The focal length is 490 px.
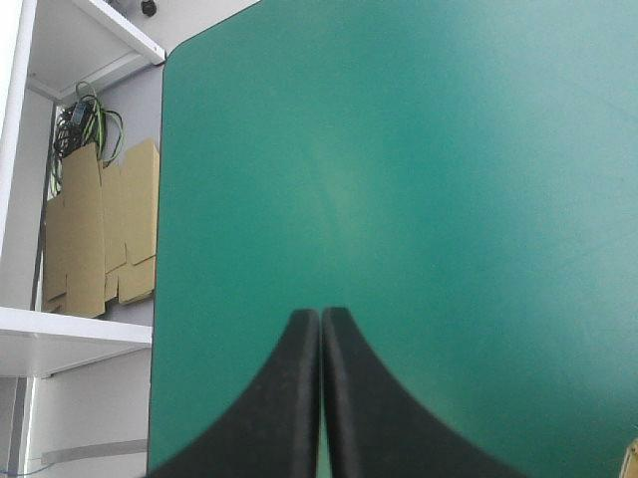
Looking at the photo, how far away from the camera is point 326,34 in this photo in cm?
47.0

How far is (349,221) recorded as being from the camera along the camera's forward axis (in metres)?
0.394

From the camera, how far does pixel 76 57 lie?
2.137m

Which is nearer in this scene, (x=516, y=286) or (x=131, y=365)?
(x=516, y=286)

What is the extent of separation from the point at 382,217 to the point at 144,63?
2.045m

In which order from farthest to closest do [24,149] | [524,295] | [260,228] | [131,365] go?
[24,149]
[131,365]
[260,228]
[524,295]

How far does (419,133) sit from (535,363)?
18.5cm

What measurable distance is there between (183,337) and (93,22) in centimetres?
190.7

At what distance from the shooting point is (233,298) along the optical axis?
427 millimetres

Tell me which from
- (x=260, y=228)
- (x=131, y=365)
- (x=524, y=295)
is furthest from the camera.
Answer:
(x=131, y=365)

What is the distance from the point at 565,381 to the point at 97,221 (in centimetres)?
207.1

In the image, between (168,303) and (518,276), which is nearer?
(518,276)

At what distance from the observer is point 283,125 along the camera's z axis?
460 millimetres

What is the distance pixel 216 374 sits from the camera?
411 mm

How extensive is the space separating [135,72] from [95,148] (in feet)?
1.272

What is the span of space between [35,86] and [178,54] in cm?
205.3

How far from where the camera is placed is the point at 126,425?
157.0 cm

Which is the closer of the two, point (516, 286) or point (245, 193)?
point (516, 286)

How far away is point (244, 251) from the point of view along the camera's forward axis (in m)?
0.437

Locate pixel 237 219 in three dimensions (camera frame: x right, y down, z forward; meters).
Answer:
(-0.072, 0.005, 0.453)

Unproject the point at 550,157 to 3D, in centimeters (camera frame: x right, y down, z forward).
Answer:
(15.7, -3.8, 33.4)

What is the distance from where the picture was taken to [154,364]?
0.451 meters

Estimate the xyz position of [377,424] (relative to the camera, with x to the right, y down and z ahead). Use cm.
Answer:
(0.9, 3.0, 7.0)
